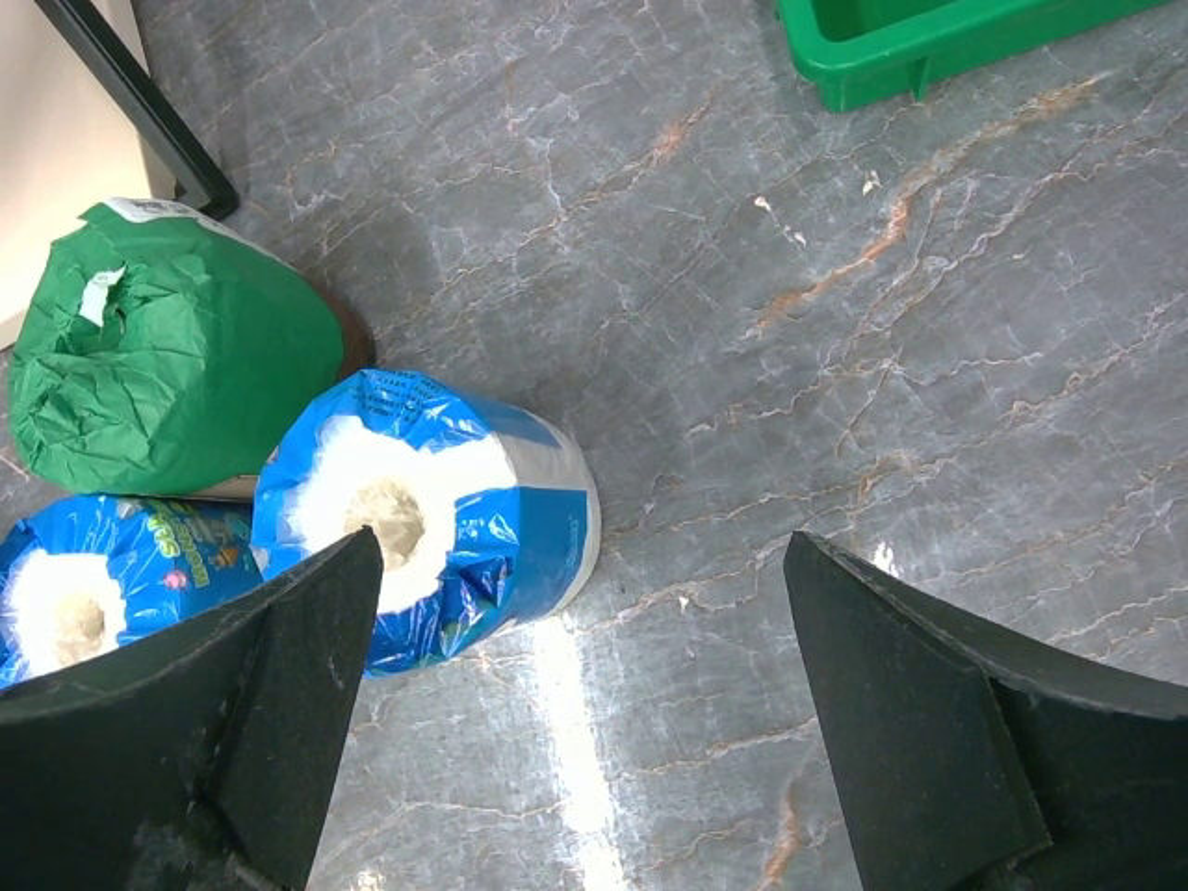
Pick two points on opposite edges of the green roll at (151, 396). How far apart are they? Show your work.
True size ≈ 11.8 cm
Edge pixels: (105, 491), (233, 233)
Apparent size = √((233 − 105)² + (491 − 233)²) = 288 px
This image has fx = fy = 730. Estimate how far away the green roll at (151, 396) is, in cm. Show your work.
Distance = focal length × true size / apparent size = 730 × 11.8 / 288 = 29.9 cm
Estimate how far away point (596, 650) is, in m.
0.340
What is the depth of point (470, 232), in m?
0.378
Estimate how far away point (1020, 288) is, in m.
0.301
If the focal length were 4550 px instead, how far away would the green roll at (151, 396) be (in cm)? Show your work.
Distance = focal length × true size / apparent size = 4550 × 11.8 / 288 = 186.4 cm
